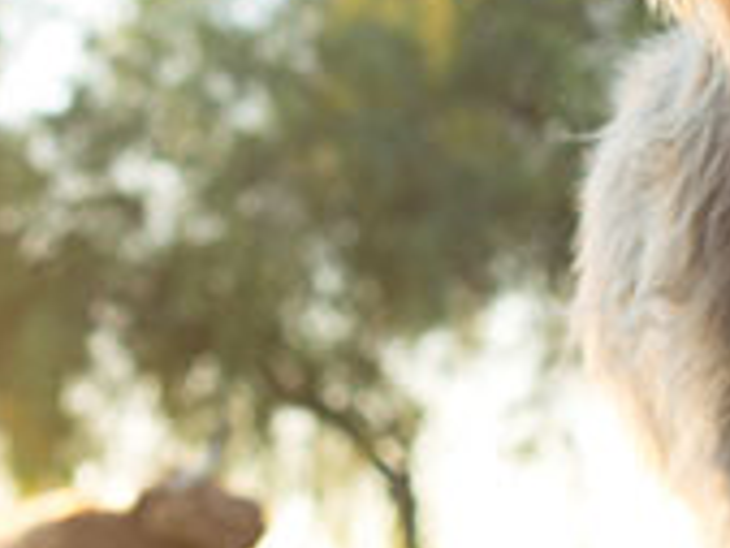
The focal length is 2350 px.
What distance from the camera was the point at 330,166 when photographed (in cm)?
1710

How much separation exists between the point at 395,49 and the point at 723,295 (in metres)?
12.4

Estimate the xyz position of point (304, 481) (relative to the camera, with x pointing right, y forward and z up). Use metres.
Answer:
(-0.47, 18.34, -1.60)

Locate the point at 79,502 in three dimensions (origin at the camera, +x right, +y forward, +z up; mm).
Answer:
(-873, 7274, -700)

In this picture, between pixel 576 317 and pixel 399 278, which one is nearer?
pixel 576 317

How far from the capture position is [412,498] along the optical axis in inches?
617

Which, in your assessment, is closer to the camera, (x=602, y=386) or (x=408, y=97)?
(x=602, y=386)

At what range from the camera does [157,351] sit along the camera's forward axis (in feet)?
60.0

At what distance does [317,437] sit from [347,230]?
1.92m

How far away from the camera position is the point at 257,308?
682 inches

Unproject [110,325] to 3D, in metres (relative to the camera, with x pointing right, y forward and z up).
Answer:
(-2.00, 18.53, -0.40)

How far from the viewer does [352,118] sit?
16848mm

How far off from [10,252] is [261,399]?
2304 mm

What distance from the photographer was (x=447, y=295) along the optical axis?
16.7 metres

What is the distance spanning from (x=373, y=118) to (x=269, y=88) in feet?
3.42

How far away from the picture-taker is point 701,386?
4964mm

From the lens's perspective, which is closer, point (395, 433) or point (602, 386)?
point (602, 386)

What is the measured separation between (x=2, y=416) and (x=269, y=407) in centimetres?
205

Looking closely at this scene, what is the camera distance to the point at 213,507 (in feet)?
22.8

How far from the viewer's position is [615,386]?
608 cm

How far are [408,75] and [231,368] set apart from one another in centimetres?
258
